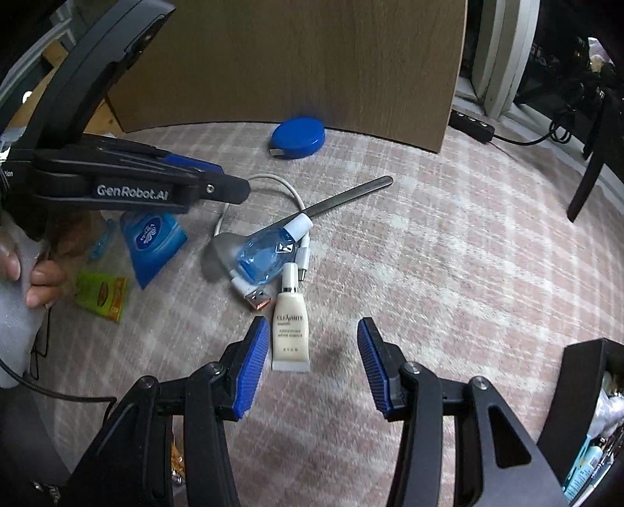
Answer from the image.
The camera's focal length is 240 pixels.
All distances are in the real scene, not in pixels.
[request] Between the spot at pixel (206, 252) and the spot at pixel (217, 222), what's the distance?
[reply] I get 28 mm.
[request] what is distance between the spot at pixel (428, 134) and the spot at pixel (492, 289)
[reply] Around 139 mm, point to point.
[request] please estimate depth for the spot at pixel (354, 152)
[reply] Roughly 196 mm.
